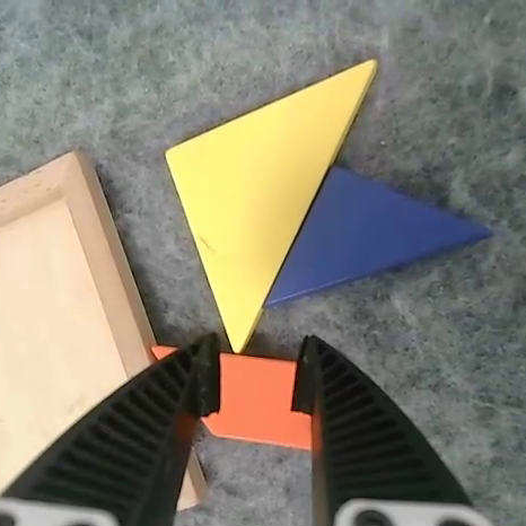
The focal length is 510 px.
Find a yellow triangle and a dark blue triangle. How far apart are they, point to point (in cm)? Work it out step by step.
Yellow triangle: at (262, 203), depth ≈ 15.6 cm
Dark blue triangle: at (369, 230), depth ≈ 14.7 cm
Difference in the image plane ≈ 3.2 cm
Depth difference = 15.6 − 14.7 = 0.9 cm
Total distance = √(difference in the image plane² + depth difference²) = √(3.2² + 0.9²) = 3.3 cm
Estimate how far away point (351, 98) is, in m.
0.148
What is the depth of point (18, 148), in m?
0.188
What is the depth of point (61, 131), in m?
0.183
